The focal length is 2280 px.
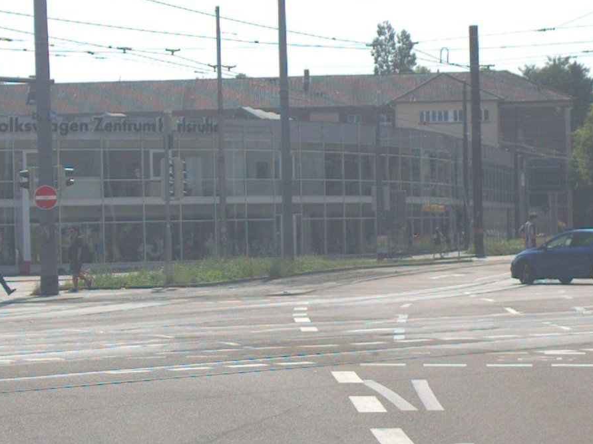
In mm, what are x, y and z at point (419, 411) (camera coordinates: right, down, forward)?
(1063, 1622, 19702)

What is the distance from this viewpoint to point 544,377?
922 inches

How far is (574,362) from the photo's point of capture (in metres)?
25.0

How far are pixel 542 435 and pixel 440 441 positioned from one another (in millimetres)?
1022

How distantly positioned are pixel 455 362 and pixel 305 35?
5369 centimetres

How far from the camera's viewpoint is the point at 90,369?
979 inches

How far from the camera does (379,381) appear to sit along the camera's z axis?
22600 mm

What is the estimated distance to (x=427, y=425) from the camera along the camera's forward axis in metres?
18.6

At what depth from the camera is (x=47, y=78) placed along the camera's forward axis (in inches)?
2233

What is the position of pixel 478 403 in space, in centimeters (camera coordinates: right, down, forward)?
(162, 161, 2039)

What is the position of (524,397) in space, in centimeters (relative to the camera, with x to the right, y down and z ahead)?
(207, 159, 2083)

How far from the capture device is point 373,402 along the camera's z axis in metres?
20.5

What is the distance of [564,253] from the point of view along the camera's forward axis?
5961 centimetres

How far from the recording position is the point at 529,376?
2336 centimetres
